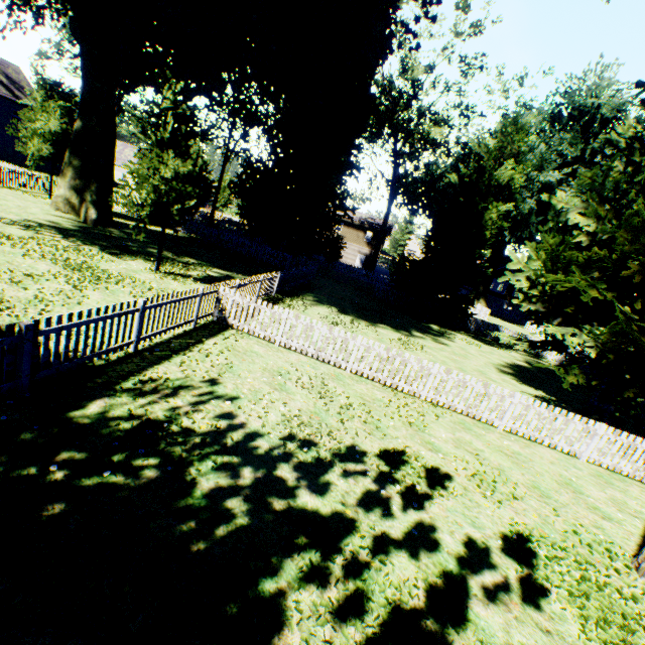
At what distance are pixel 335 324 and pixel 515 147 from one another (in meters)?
18.5

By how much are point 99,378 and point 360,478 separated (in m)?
5.43

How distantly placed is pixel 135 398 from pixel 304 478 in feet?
11.5

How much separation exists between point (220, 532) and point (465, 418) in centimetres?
817

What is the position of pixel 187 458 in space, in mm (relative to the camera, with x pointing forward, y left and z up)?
(5191, 2166, -2182)

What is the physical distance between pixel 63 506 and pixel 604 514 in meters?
10.4

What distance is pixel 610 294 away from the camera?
10930 mm

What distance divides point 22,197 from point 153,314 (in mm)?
22003

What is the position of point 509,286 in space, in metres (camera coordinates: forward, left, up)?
(53.94, -31.27, 5.98)

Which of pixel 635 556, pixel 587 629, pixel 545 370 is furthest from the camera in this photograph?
pixel 545 370

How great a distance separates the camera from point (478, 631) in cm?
404

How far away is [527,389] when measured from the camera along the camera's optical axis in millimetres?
15453

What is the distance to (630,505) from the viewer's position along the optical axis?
816 centimetres

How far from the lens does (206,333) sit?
999 centimetres

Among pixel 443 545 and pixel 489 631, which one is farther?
pixel 443 545

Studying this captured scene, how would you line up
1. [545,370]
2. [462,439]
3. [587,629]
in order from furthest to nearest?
[545,370]
[462,439]
[587,629]

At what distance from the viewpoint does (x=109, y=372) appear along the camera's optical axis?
664 cm

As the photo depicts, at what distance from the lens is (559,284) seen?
41.9 feet

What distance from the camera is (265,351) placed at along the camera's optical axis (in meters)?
10.1

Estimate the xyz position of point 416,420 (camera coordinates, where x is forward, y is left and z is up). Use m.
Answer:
(8.87, -2.59, -2.70)

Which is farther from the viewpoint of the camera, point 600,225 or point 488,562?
point 600,225

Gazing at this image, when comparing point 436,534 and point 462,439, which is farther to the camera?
point 462,439

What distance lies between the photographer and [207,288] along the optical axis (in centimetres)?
1016
